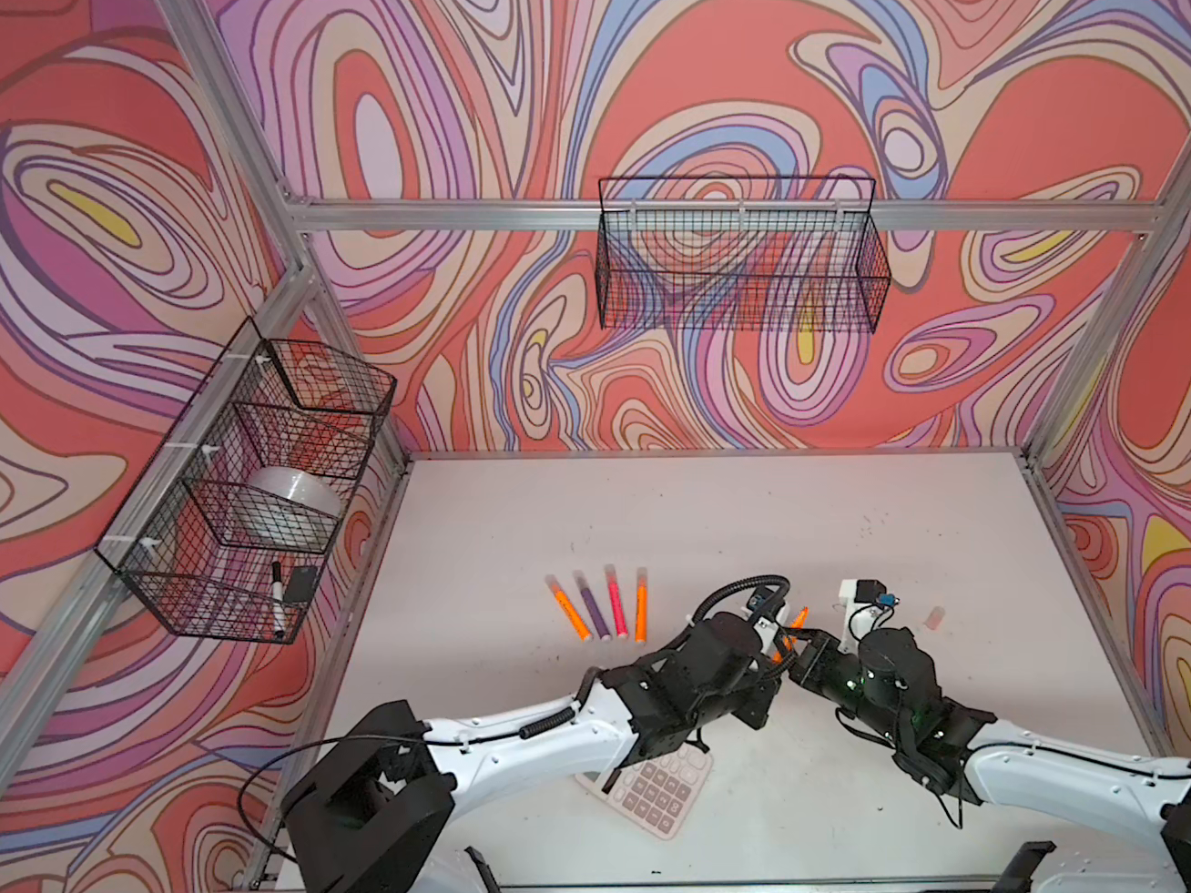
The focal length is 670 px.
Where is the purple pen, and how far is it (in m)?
(579, 579), 1.055 m
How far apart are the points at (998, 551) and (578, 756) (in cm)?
83.6
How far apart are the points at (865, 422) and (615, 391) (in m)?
0.467
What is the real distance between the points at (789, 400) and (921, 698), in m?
0.686
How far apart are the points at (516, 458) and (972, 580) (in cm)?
84.0
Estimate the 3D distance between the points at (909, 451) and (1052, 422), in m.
0.253
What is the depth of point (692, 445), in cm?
128.0
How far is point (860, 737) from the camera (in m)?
0.715
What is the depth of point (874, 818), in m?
0.836
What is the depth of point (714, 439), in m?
1.274
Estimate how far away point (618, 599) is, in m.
1.024
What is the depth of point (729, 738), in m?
0.895
